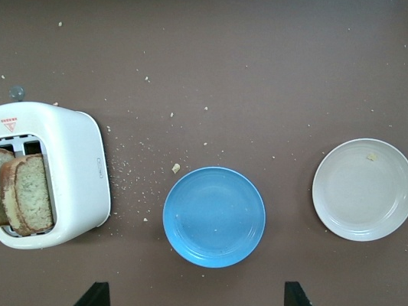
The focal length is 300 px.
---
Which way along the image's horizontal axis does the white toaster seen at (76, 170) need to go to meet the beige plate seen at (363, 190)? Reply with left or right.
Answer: right
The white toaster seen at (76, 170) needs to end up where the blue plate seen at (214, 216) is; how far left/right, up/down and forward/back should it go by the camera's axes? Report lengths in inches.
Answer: right 8.5 inches / down 3.5 inches / forward 4.9 inches
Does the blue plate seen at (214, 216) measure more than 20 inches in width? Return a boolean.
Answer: false
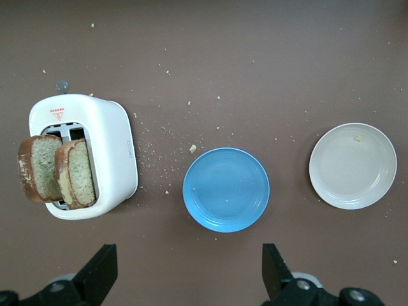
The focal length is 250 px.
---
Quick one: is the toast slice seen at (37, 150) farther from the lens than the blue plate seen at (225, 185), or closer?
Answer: closer
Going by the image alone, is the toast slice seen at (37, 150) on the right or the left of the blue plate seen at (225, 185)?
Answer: left
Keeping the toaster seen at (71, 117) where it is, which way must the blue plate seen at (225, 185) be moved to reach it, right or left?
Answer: left
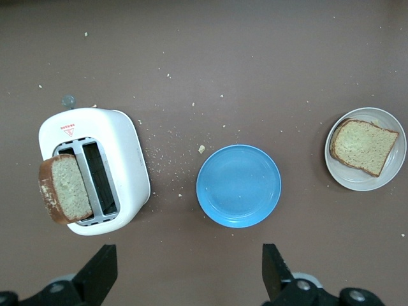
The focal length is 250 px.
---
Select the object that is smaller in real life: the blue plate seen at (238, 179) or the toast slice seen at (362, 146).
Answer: the toast slice
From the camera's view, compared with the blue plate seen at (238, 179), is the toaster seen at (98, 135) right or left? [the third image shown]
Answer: left
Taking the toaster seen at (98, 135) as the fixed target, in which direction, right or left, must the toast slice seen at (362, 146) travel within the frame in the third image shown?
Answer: left
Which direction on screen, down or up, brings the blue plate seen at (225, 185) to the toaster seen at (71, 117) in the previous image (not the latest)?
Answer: up
